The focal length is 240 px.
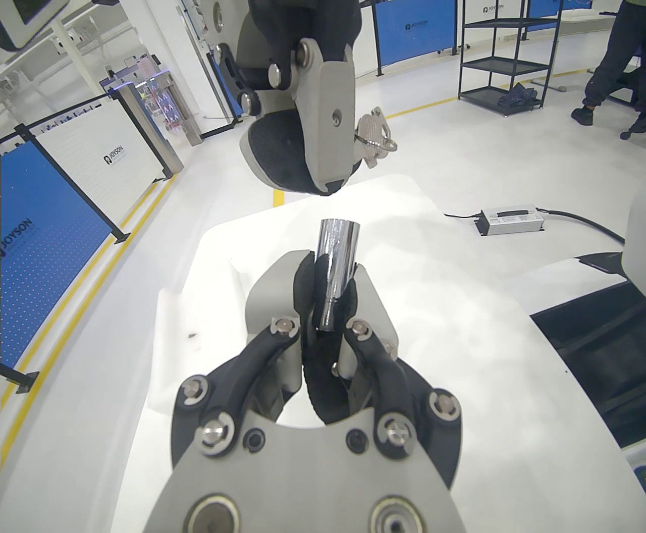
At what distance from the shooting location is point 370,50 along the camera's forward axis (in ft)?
13.301

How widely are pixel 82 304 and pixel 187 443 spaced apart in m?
2.493

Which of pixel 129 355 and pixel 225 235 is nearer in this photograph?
pixel 225 235

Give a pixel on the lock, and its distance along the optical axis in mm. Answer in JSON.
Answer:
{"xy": [337, 244], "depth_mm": 108}

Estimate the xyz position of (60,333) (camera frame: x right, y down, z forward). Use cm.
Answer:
(-181.8, 45.5, 164.2)

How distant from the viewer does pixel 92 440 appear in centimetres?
101.6

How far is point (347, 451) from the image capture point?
5.8cm

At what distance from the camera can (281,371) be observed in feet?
0.284

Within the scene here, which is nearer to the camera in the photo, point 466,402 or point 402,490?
point 402,490

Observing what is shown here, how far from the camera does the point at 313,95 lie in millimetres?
90

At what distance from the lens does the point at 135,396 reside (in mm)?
1116

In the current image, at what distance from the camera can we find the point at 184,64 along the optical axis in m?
3.695

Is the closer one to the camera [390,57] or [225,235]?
[225,235]

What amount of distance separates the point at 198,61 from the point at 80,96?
2.129 m

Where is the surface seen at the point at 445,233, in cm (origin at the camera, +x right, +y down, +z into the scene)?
(26.0, -7.1, 45.3)

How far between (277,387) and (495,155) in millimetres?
2281

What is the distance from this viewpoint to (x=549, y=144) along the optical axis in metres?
1.605

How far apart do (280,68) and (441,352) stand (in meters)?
0.348
